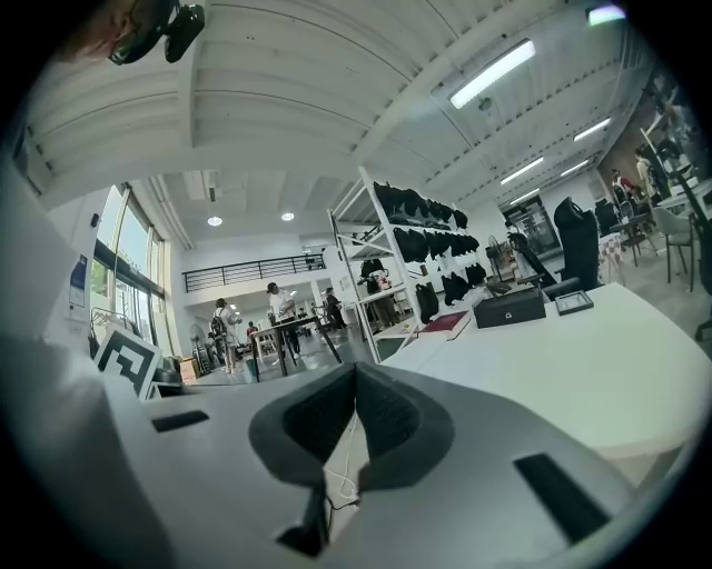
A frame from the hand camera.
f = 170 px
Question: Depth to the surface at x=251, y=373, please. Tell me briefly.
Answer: About 2.40 m.

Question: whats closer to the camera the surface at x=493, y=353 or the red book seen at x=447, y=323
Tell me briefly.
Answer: Looks like the surface at x=493, y=353.

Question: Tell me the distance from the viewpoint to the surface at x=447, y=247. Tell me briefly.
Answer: Maybe 1.48 m.

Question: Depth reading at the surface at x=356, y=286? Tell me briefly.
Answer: 1.51 m.

